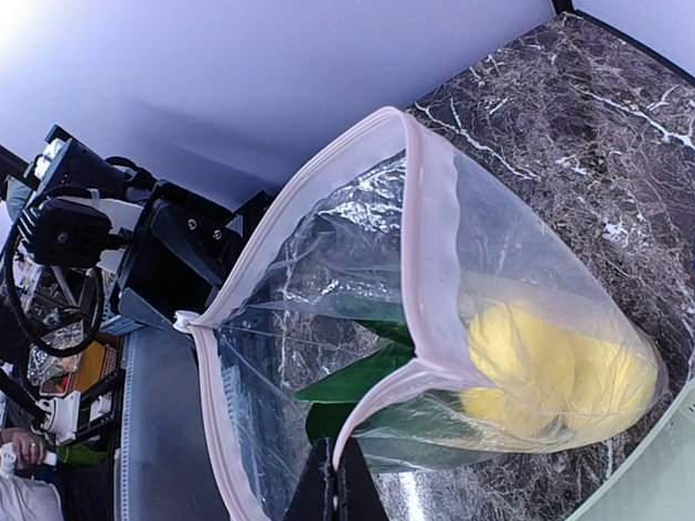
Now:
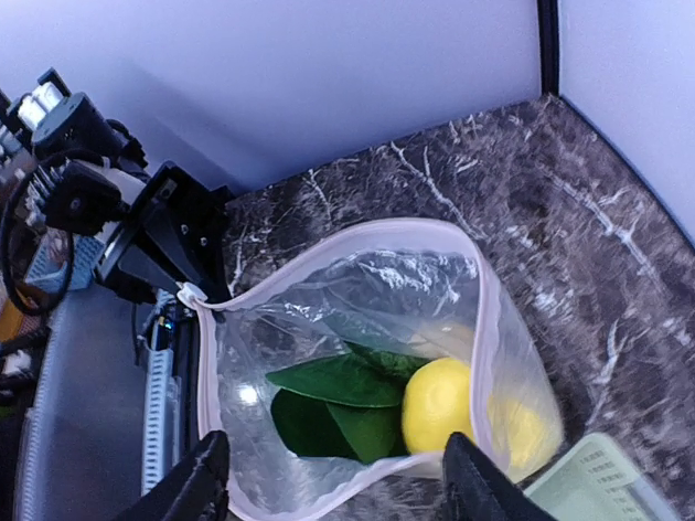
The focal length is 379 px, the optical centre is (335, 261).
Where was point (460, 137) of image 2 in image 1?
[484, 79]
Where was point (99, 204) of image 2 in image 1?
[89, 234]
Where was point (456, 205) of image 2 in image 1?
[495, 151]
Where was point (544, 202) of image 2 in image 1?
[588, 124]
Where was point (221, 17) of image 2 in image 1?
[204, 27]
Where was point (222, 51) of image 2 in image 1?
[216, 60]
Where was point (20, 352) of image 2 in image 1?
[100, 398]
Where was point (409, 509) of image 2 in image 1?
[502, 495]
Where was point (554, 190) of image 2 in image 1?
[595, 109]
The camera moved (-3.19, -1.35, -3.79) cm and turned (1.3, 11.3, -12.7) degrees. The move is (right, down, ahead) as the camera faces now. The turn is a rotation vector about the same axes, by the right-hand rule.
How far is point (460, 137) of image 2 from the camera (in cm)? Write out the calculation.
Match in image 1: (484, 79)
Lens distortion: too large to triangulate
Depth by eye ≈ 62.1 cm
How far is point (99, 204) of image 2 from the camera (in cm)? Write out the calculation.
Match in image 1: (89, 234)
Lens distortion: too large to triangulate
Depth by eye ≈ 19.2 cm
